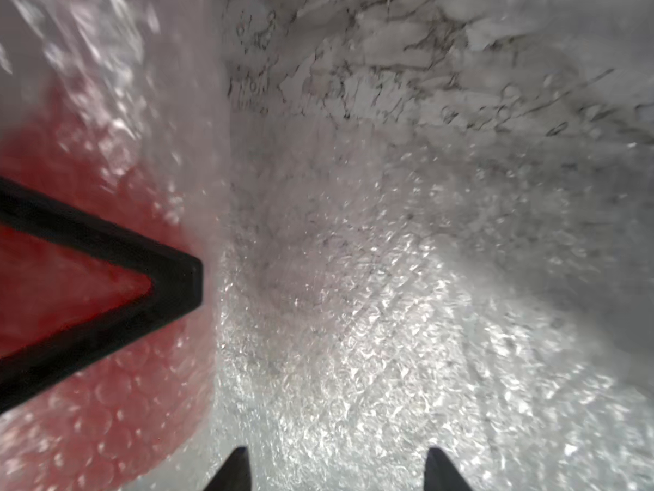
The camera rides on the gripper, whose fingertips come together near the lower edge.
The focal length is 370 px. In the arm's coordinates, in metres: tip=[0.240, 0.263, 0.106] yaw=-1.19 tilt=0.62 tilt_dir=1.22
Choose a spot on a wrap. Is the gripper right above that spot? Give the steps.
Wrap: at (366, 371)
Where the gripper would land: (431, 367)
Offset right in the image ≈ -0.034 m
Offset up in the image ≈ -0.008 m
Image right, in the arm's axes = (cos(yaw), sin(yaw)) = (cos(-1.19), sin(-1.19)) = (0.372, -0.928)
Image up, in the arm's axes = (-sin(yaw), cos(yaw)) = (0.928, 0.372)
Move = offset right * image right + offset up * image up = -0.034 * (0.372, -0.928) + (-0.008) * (0.928, 0.372) = (-0.020, 0.029) m
Target = tip + move = (0.240, 0.263) + (-0.020, 0.029) = (0.220, 0.292) m
Length of the move = sqrt((-0.020)^2 + 0.029^2) = 0.035 m
Lined up (within 0.02 m)? 0.035 >= 0.02, so no
